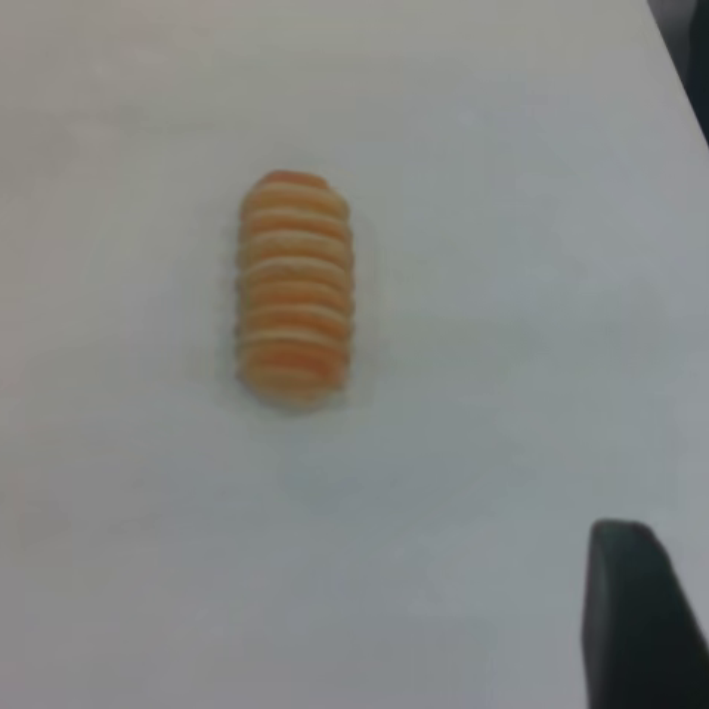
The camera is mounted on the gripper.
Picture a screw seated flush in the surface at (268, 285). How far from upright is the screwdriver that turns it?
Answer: 18 degrees
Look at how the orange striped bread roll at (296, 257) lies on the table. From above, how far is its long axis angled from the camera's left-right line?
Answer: 90 degrees
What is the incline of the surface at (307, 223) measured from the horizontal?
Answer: 11 degrees
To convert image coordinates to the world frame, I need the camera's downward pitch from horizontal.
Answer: 59 degrees
